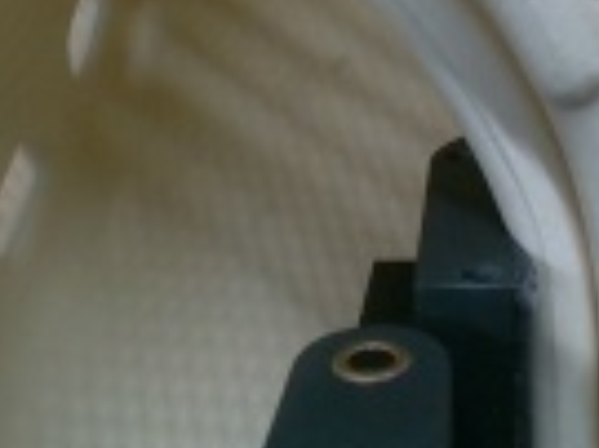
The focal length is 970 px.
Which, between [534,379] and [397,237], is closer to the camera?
[534,379]

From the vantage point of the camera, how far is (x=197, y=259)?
0.189 meters

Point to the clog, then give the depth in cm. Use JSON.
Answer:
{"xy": [122, 294], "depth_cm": 19.3}

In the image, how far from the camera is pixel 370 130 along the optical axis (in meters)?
0.182

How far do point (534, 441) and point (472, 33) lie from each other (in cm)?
3.4

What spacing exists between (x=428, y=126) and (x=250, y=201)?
36mm

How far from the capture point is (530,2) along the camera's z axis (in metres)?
0.072

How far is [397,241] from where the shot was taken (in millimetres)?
174

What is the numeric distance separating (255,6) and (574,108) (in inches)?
4.95

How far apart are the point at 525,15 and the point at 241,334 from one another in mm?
119

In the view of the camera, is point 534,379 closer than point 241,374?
Yes

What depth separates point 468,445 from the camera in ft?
0.253

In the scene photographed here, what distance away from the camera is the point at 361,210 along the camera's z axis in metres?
0.179

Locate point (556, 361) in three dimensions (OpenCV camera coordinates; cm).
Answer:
(2.1, 1.1, 7.8)

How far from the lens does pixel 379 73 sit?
0.185 m

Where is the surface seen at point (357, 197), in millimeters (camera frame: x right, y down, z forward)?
(11, -5, 180)

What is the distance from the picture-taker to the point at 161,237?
0.634 feet
